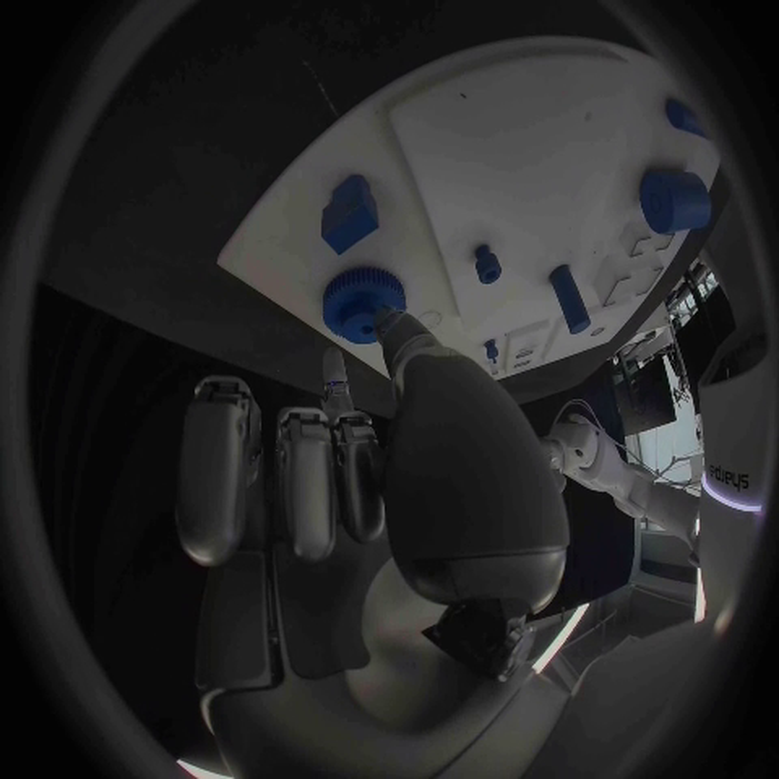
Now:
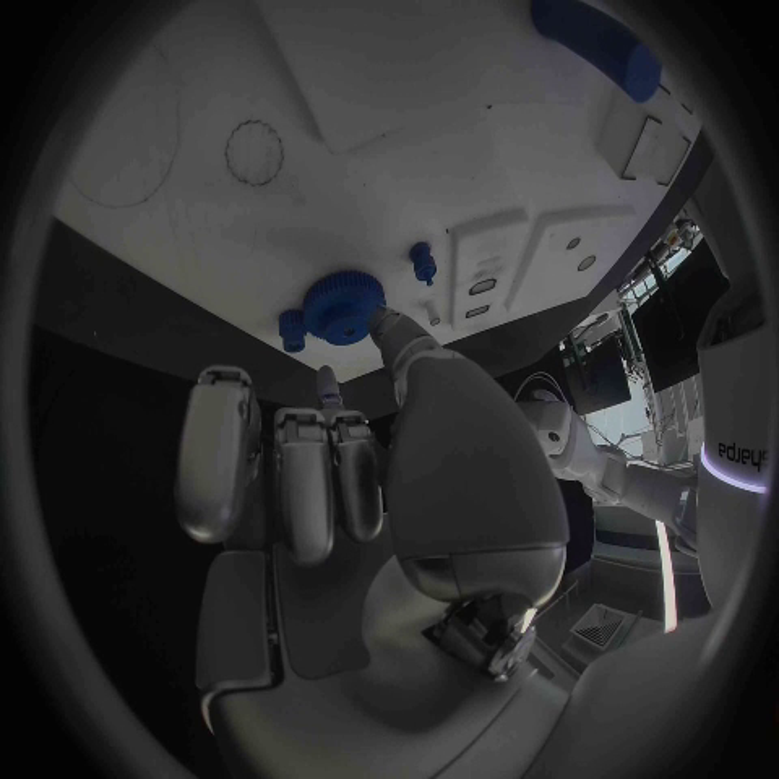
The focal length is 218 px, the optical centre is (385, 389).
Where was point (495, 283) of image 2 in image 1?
[532, 351]
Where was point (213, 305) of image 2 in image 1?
[375, 365]
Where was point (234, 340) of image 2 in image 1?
[374, 380]
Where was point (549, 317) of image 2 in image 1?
[579, 357]
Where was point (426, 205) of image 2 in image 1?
[495, 327]
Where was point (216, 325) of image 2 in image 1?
[369, 373]
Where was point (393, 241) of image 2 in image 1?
[477, 340]
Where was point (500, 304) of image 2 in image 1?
[538, 357]
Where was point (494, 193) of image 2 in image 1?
[530, 317]
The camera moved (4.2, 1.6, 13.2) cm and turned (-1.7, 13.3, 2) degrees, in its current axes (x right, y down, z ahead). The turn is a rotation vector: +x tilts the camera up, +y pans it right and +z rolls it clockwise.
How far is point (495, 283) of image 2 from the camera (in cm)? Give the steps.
In image 1: (532, 351)
Lens distortion: too large to triangulate
Depth by eye ≈ 16.1 cm
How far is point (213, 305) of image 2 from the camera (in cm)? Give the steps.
In image 1: (375, 365)
Lens distortion: too large to triangulate
Depth by eye ≈ 11.2 cm
